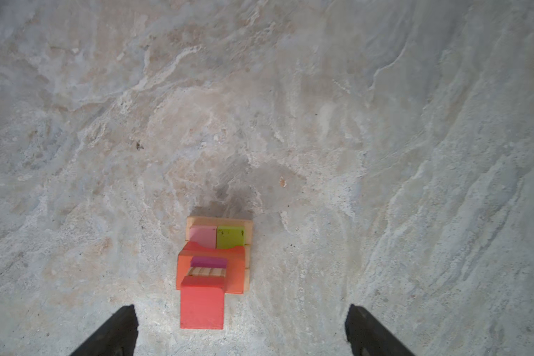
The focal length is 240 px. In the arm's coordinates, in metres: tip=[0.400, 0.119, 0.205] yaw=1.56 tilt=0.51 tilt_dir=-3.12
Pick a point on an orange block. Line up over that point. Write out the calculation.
Orange block: at (234, 254)
Spot straight below the gripper: (241, 243)
Gap right in the image ≈ -0.006 m
Gap up in the image ≈ -0.004 m
Image right, in the arm's axes = (cos(yaw), sin(yaw)) = (cos(1.56), sin(1.56)) = (0.011, 1.000)
Image up, in the arm's axes = (-sin(yaw), cos(yaw)) = (-1.000, 0.011)
Move = gap right · image right + gap up · image up = -0.006 · (0.011, 1.000) + (-0.004) · (-1.000, 0.011) = (0.004, -0.006) m
Goal = tip + move = (0.400, 0.119) + (0.004, -0.006) = (0.404, 0.113) m
Length of the move = √(0.004² + (-0.006)²) = 0.007 m
Already lined up (within 0.02 m)? 0.007 < 0.02, so yes
